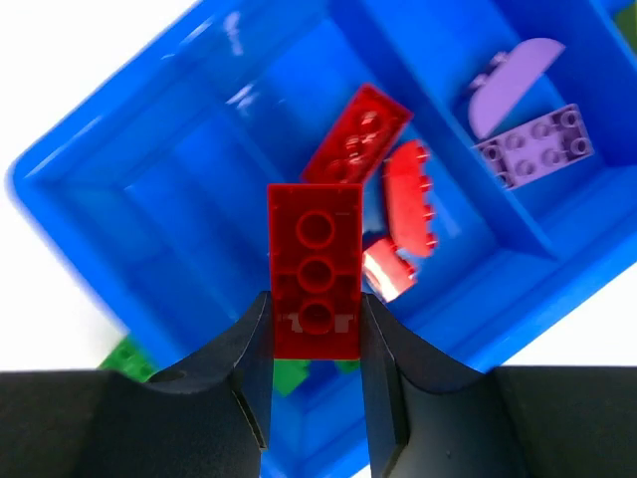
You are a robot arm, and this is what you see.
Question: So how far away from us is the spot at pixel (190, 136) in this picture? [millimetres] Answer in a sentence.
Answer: In camera coordinates, the spot at pixel (190, 136) has a depth of 234mm.

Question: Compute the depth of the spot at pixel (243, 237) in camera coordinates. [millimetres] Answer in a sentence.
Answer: The z-distance from the camera to the spot at pixel (243, 237) is 244mm.

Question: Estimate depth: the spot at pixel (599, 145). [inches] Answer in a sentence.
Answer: From where the picture was taken, the spot at pixel (599, 145) is about 9.2in away.

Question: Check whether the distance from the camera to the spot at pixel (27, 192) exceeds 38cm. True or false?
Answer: False.

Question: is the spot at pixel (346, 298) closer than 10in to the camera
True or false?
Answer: True.

